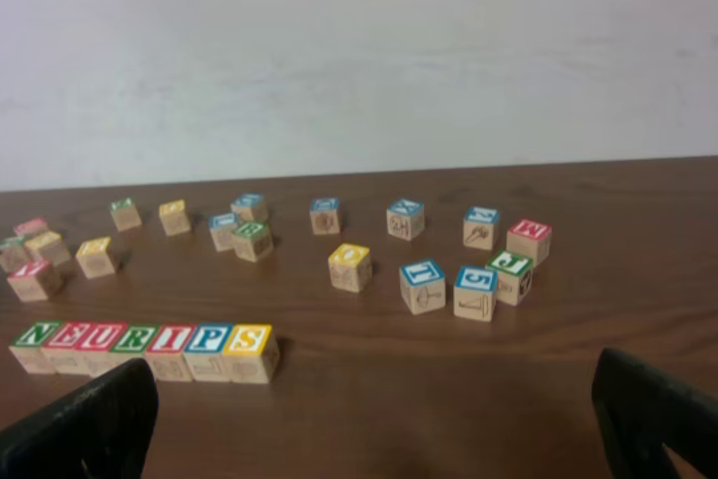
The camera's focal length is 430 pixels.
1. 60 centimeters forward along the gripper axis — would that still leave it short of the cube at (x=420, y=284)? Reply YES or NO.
NO
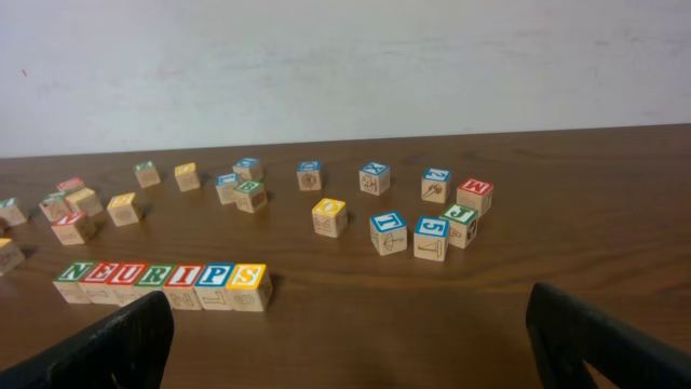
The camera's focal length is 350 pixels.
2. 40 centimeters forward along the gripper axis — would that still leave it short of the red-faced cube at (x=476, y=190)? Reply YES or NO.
NO
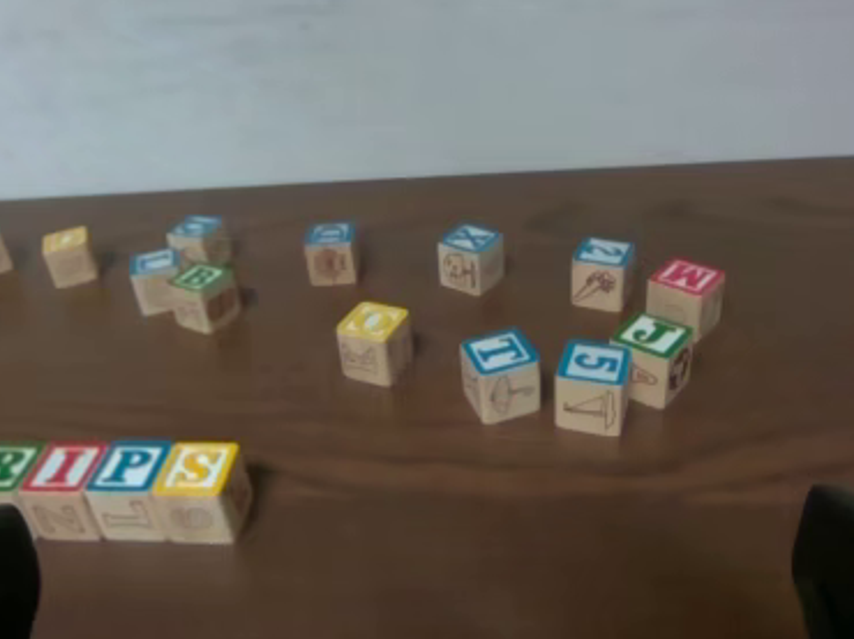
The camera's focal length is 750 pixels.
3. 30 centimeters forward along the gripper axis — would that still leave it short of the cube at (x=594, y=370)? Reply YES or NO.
NO
